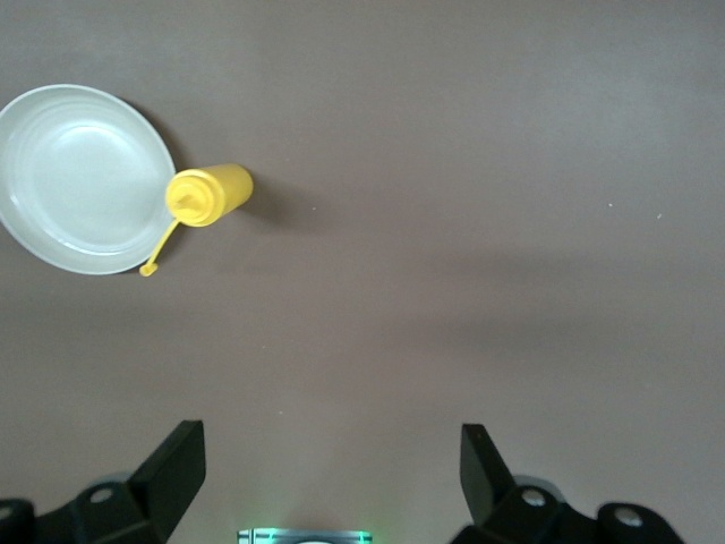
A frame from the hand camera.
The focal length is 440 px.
gripper move toward the yellow squeeze bottle (centimetres) ... left: 11.6; up: 10.0; forward: 19.6
